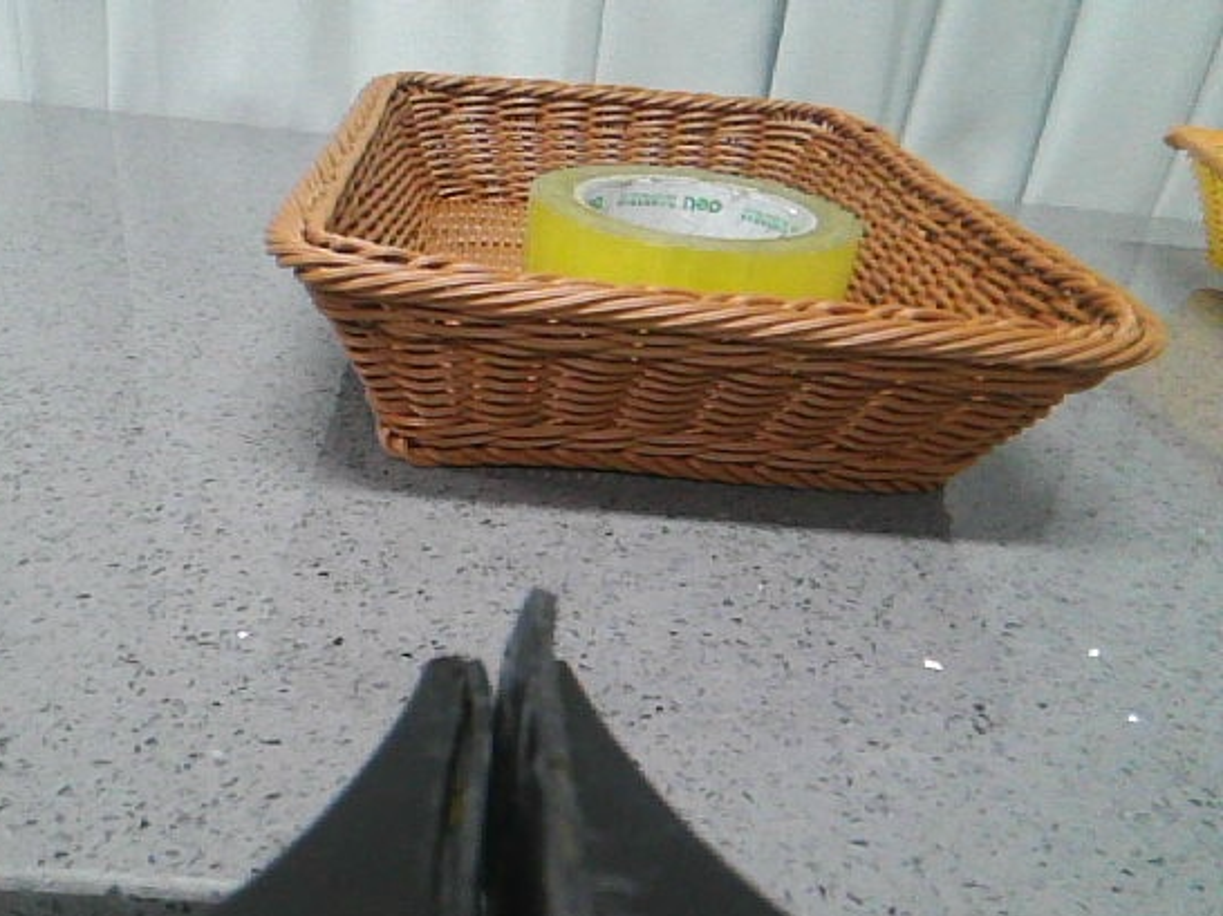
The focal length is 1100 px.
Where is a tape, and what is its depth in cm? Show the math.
Pixel: (612, 240)
Edge pixels: (528, 213), (856, 246)
Apparent span = √((856 − 528)² + (246 − 213)²) = 330 px
True span ≈ 10.3 cm
Depth = focal length × true span / apparent span = 1100 × 10.3 / 330 = 34.3 cm
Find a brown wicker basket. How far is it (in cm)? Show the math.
Pixel: (966, 325)
Edge pixels: (279, 259), (1148, 313)
Apparent span = √((1148 − 279)² + (313 − 259)²) = 871 px
True span ≈ 22.8 cm
Depth = focal length × true span / apparent span = 1100 × 22.8 / 871 = 28.8 cm
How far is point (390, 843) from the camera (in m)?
0.078
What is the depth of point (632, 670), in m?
0.243
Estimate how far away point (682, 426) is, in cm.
30.2
